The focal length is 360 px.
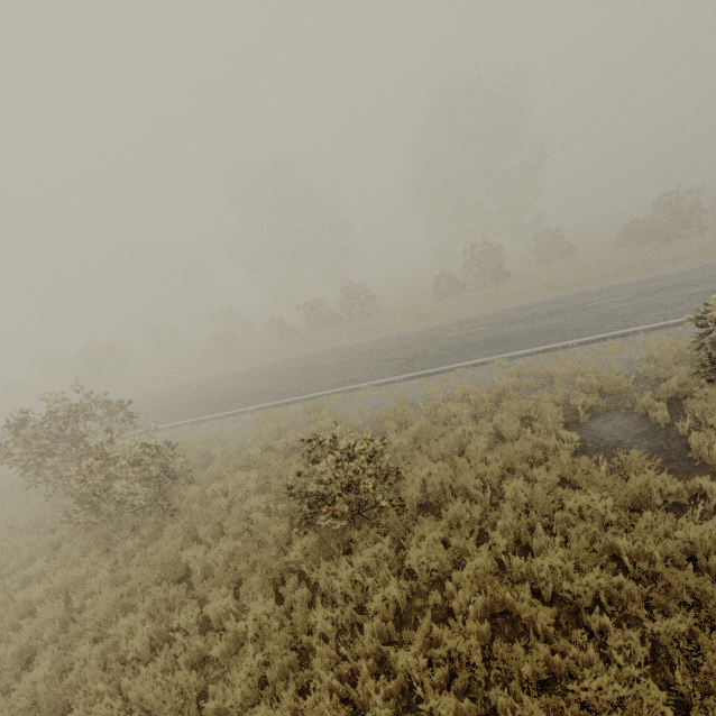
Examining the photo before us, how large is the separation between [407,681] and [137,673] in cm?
390

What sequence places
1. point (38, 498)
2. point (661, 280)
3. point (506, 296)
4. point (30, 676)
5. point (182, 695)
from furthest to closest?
point (506, 296), point (661, 280), point (38, 498), point (30, 676), point (182, 695)

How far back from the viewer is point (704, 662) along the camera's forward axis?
323 centimetres

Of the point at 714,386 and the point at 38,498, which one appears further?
the point at 38,498

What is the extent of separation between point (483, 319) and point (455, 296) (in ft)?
31.6

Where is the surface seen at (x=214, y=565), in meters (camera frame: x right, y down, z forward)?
(-2.57, 3.72, 6.45)

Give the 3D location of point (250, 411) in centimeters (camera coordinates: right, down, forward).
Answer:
(-414, 206, 1384)

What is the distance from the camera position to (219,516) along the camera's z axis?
780 cm

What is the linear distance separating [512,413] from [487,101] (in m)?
34.4

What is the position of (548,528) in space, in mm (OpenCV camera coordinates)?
(3035, 2715, 5736)

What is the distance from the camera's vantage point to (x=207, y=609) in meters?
5.47

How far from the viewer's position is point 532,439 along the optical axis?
25.3 ft

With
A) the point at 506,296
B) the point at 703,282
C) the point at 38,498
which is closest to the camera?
the point at 38,498

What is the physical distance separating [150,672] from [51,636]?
8.38ft

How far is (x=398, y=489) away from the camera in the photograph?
7227 mm

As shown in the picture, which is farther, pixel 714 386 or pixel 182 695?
pixel 714 386

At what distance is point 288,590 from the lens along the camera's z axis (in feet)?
18.3

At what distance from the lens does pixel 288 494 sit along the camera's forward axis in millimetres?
6253

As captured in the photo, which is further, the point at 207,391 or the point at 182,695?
the point at 207,391

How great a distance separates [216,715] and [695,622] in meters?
5.54

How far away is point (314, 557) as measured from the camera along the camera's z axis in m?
6.10

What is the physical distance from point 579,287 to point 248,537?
1988cm
